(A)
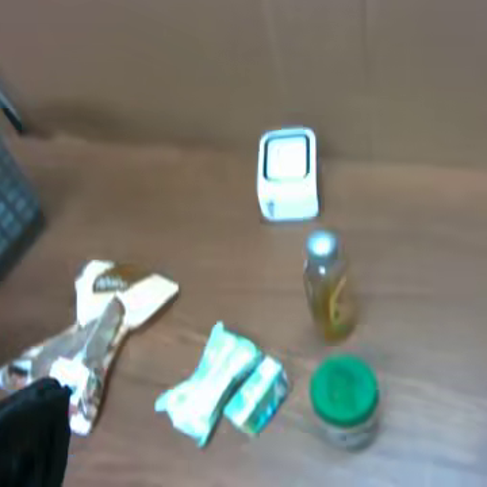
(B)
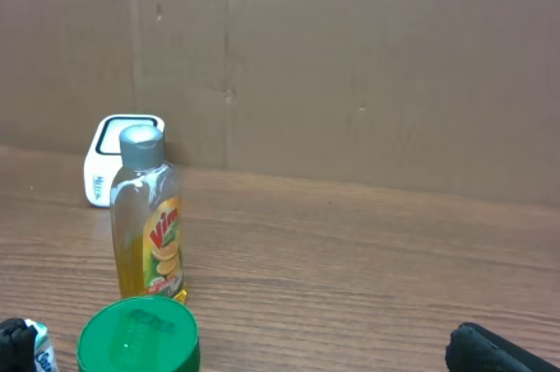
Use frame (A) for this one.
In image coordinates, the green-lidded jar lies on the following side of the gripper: right.
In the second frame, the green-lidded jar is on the left.
